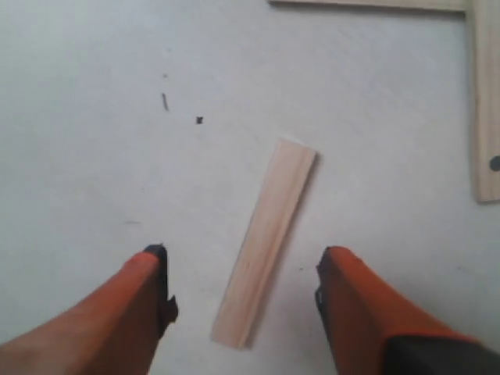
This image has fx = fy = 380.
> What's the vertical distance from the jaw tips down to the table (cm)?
7.3
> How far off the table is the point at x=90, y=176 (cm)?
0.0
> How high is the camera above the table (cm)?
18.5
